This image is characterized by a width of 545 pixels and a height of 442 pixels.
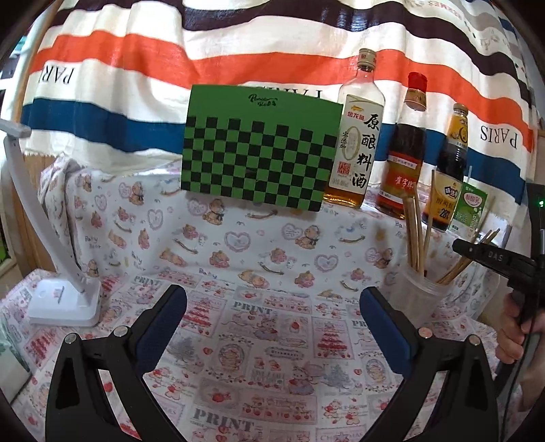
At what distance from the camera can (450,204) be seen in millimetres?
263

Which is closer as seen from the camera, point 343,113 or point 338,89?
point 343,113

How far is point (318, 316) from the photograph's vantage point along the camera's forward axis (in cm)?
27.6

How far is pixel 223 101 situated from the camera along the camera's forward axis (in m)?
0.19

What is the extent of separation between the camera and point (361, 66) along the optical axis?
219 mm

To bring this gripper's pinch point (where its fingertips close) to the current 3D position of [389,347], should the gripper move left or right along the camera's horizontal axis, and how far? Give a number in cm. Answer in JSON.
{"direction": "right", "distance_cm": 5.1}

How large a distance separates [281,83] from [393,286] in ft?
1.33

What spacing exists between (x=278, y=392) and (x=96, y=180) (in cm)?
40.1

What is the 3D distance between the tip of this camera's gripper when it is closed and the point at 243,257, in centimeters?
17.0

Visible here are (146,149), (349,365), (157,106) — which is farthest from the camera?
(146,149)

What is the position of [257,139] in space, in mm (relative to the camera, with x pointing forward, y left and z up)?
(212, 15, 95)

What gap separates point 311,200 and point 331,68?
0.26 meters

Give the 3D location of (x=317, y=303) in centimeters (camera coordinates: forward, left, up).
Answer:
(30.3, -7.1, -11.9)

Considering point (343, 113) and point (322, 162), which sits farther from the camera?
point (343, 113)

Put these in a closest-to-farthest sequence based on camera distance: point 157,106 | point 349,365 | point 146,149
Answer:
point 349,365 < point 157,106 < point 146,149

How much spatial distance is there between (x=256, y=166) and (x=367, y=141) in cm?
16.2

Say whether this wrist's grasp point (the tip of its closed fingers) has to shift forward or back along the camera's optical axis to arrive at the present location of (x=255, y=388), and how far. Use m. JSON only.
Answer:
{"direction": "forward", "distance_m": 0.031}

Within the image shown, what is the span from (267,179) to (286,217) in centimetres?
6.1

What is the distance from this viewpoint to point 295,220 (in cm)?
27.2

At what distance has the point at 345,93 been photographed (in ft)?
0.77

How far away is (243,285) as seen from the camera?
317 millimetres

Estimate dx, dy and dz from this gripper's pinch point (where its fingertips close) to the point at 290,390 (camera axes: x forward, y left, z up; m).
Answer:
(0.032, -0.020, -0.130)

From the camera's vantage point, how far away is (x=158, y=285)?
0.27 m

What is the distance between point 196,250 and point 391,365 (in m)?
0.28

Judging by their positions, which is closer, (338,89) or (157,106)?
(157,106)

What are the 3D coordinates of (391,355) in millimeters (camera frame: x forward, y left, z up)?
(65, -51, -54)

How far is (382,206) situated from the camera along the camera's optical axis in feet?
1.01
